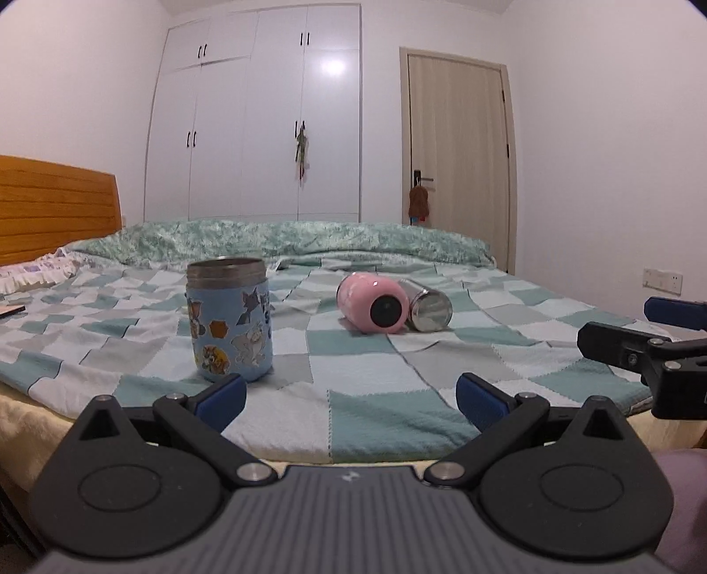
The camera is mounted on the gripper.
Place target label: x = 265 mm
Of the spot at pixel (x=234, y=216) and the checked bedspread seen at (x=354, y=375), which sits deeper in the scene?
spot at pixel (x=234, y=216)

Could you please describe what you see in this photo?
The photo shows a bedroom with a patchwork-patterned bedspread, on which stand a light blue container with cartoon stickers and, lying further back, a pink object and a silvery one. A tall white wardrobe and a light wooden door are in the background. Dark gripper parts with blue pads are visible in the foreground.

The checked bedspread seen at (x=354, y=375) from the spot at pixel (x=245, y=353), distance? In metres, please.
0.10

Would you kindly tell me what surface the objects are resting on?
They are resting on a bed with a checked cover.

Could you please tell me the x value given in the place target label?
The given x value is 265 mm.

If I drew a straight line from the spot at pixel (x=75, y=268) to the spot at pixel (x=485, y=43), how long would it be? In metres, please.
3.17

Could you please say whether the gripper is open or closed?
The gripper is open.

